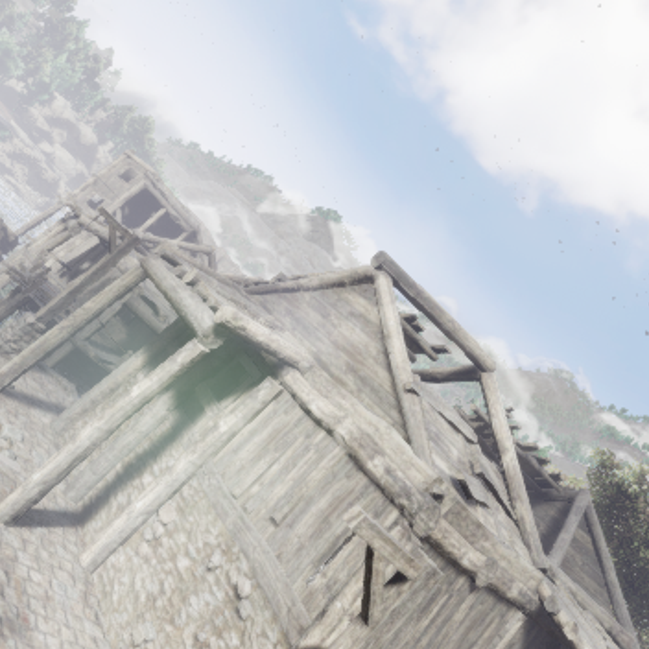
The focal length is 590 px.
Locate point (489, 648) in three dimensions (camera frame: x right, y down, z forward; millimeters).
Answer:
(3419, 6498, 12335)

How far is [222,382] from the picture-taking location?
1429cm

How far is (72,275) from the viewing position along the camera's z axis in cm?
3004

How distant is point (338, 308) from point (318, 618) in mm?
6404

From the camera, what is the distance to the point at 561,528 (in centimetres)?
1991

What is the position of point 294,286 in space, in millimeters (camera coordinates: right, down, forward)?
(-690, -1011, 14862)

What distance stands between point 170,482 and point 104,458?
2.44m

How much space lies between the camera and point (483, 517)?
11186mm

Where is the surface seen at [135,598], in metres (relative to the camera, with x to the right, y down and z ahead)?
(-3.33, 4.87, 11.48)

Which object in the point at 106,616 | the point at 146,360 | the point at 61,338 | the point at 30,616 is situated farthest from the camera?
the point at 146,360

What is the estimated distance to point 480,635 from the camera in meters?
12.0

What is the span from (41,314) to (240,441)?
8290mm

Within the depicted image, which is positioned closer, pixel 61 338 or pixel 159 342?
pixel 61 338

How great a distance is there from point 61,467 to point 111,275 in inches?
596

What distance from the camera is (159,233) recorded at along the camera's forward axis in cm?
4464

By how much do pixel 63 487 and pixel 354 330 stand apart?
24.5 feet

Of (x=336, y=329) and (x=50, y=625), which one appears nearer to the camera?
(x=50, y=625)

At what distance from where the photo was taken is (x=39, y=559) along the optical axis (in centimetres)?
1135

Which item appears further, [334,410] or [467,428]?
[467,428]

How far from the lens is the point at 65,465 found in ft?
37.4

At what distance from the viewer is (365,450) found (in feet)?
34.7

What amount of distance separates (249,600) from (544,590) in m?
6.34

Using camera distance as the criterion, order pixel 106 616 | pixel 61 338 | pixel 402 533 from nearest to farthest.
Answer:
pixel 402 533, pixel 106 616, pixel 61 338
